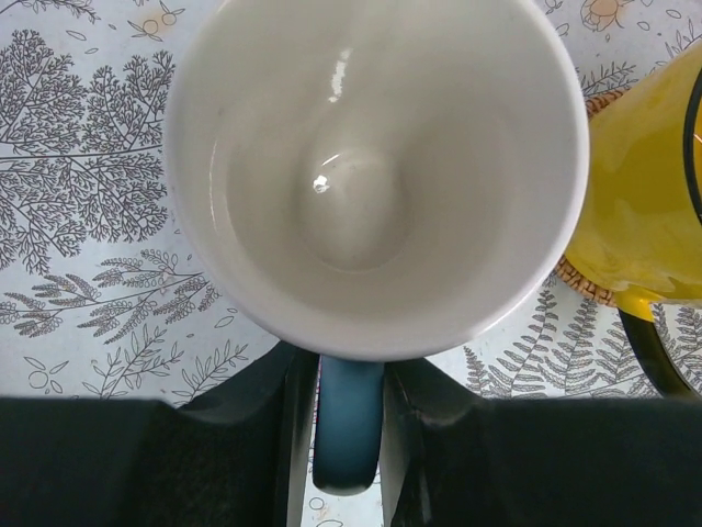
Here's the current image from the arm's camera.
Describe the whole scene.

Seen from above, a cup with a pale interior and a blue handle is held between two dark gripper jaws. At the right is part of a yellow mug with a dark rim and handle, sitting on a woven coaster. The surface underneath is white and printed with plants and leaves.

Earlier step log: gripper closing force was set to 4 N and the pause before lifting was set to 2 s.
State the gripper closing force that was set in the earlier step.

The gripper closing force was set to 4 N.

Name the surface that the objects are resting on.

A white tablecloth with botanical line drawings

Tell me how far into the scene point (475, 363) sits, measured from the camera. Measure in centimetres. Answer in JSON.

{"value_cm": 19.2}

Could you tell me how far apart point (407, 87) and the light blue cup at (362, 165) really are, in centimetres? Answer in JSON.

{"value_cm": 3.8}

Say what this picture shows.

A gripper is closed around the blue handle of a cup with a pale, empty interior, with a yellow mug partly visible to the right.

